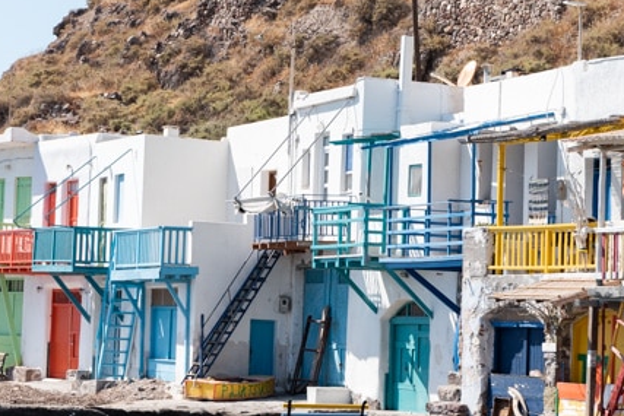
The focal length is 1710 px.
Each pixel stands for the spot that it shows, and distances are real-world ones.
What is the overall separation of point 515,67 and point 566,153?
88.7 ft

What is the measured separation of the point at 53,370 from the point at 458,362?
56.9ft

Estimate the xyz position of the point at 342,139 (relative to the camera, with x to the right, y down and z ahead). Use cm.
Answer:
(71, -160, 3971)

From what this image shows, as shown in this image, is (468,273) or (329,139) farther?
(329,139)

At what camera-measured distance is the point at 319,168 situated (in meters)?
41.5

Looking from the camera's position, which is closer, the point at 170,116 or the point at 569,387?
the point at 569,387

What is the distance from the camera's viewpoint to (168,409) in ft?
123

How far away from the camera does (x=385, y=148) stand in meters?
38.5

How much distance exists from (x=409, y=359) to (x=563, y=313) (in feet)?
23.5

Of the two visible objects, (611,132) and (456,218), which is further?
(456,218)

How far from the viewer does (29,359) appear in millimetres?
49633

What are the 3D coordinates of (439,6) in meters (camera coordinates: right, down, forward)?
(5.50, -8.72, 73.55)

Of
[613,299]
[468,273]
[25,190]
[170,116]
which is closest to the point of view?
[613,299]

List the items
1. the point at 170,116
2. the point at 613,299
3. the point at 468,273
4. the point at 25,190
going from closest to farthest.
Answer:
1. the point at 613,299
2. the point at 468,273
3. the point at 25,190
4. the point at 170,116

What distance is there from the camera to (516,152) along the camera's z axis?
35.1 metres

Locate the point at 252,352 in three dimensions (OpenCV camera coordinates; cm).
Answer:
(-148, 358, 4249)

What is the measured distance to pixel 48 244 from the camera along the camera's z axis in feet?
149

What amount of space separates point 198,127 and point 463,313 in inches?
1586

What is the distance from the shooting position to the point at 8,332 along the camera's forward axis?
5118 cm

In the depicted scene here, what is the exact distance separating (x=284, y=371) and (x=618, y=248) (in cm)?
1580

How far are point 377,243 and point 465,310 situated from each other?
329 centimetres

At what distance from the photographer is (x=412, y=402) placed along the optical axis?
36958 millimetres

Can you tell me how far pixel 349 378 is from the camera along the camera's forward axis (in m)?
39.2
